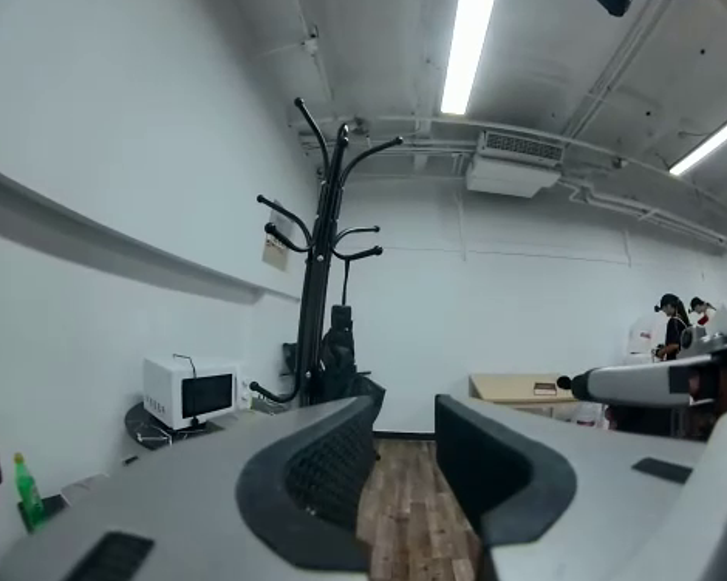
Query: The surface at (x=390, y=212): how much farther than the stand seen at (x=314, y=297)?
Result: 7.3 feet
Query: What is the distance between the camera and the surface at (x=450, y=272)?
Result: 8.2 feet
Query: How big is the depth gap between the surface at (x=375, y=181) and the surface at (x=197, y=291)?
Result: 4.7 feet
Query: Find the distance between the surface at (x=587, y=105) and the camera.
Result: 4.2 feet
